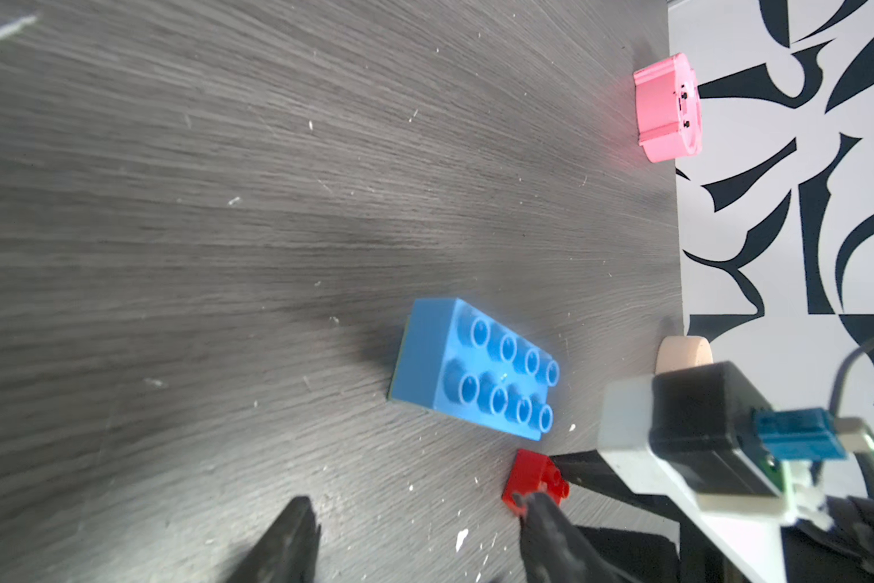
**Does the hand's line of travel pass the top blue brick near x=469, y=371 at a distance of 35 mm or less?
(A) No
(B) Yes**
(B) Yes

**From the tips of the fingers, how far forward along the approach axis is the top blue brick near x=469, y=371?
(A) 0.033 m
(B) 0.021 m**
(A) 0.033 m

